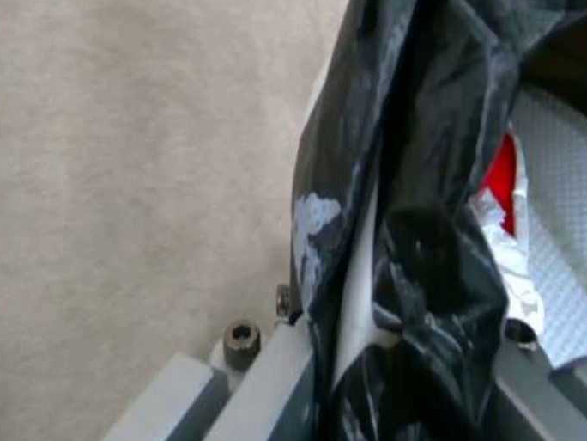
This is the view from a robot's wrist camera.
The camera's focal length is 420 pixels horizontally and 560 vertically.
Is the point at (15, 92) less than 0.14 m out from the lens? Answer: nope
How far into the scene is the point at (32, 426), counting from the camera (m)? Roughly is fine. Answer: The point at (32, 426) is at a depth of 0.33 m.
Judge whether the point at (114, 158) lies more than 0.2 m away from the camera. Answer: yep
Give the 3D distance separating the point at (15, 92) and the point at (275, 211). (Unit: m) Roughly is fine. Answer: Straight-line distance, the point at (15, 92) to the point at (275, 211): 0.23 m.
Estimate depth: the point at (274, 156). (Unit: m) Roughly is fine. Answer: By my estimate, the point at (274, 156) is 0.44 m from the camera.
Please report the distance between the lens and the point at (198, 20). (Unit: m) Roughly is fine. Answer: The depth of the point at (198, 20) is 0.39 m.
